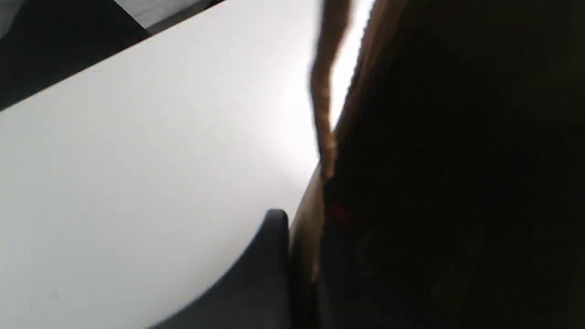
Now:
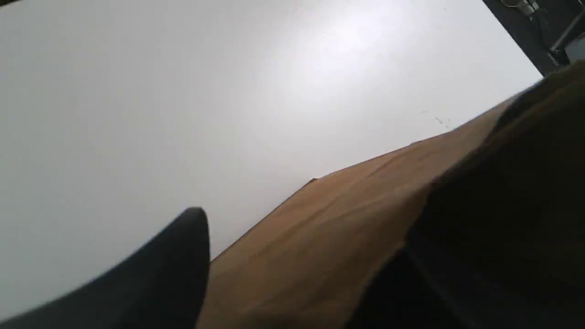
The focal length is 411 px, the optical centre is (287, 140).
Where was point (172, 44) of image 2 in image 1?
[202, 94]
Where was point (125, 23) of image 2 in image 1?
[165, 82]
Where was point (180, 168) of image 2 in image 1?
[213, 195]
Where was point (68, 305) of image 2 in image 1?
on the gripper
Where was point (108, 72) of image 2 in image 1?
[153, 122]
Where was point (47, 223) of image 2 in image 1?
[111, 244]
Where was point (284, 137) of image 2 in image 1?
[299, 164]
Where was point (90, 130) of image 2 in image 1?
[141, 169]
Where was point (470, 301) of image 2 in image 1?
on the gripper
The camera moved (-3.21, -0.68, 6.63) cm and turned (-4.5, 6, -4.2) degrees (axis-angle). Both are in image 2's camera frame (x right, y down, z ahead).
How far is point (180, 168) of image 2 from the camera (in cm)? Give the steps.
In image 1: (213, 195)
Lens distortion: small
With the camera's turn undone = (213, 195) rotated by (4.5, -6, 4.2) degrees = (165, 156)
Shift in x = 165 − 180 = -15 px
Pixels from centre = 165 − 287 = -122 px
Depth = (focal length × move right − pixels from centre × move ahead) ÷ shift = (411 × (-3.21) − (-122) × 6.63) ÷ (-15) = (-1319.31 − (-808.86)) ÷ (-15) = -510.45 ÷ (-15) = 34.0 cm
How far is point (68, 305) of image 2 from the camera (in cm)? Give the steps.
In image 1: it moves with the camera, so can't triangulate
Depth by eye ≈ 6.7 cm
